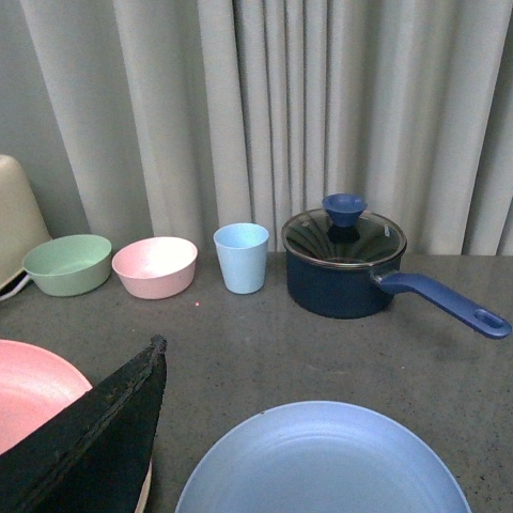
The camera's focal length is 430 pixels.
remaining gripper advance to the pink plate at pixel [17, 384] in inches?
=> 8.4 inches
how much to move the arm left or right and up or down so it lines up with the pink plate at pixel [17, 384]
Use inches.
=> 11.1 inches left, 9.2 inches down
